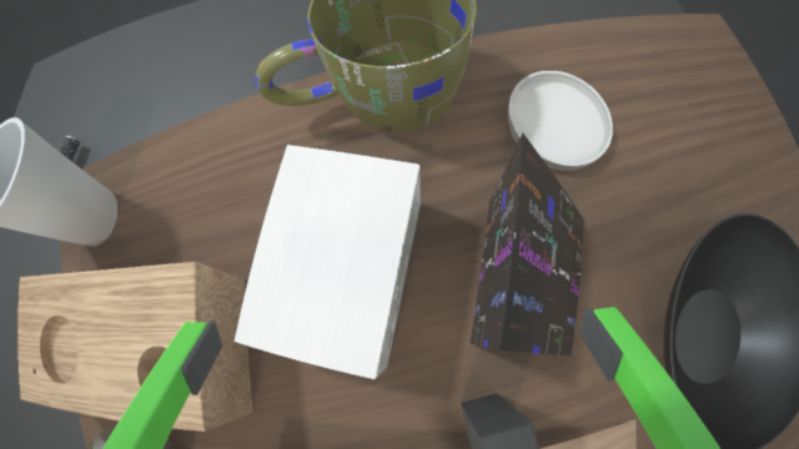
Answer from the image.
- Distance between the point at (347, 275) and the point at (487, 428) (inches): 3
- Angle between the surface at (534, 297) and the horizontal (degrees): 56
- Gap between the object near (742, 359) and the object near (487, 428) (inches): 3
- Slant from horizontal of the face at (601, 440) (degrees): 11
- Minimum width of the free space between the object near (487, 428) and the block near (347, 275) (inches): 2
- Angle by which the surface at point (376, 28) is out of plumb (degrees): 8
